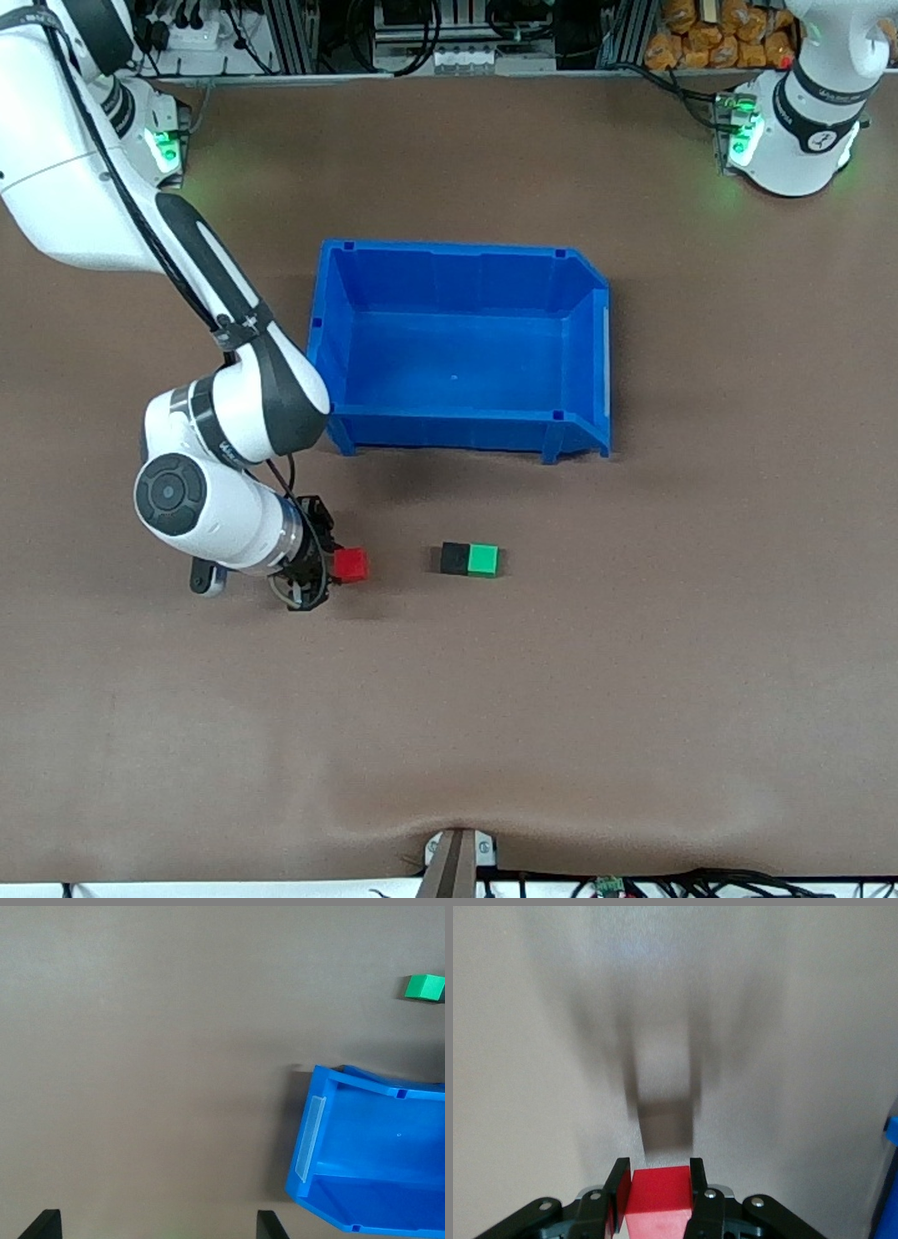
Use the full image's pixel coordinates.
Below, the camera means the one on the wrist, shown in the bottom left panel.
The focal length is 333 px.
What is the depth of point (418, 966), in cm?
52.8
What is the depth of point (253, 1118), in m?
0.609
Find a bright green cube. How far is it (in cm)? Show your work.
Pixel: (426, 987)
Opposite edges: (424, 999), (428, 975)
Size in the image = sqrt((428 - 424)^2 + (999 - 975)^2) = 24 px
Real size ≈ 3.5 cm
Distance from the camera = focal length * real size / size in the image = 333 * 3.5 / 24 = 48.6 cm
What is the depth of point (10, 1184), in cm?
64.8
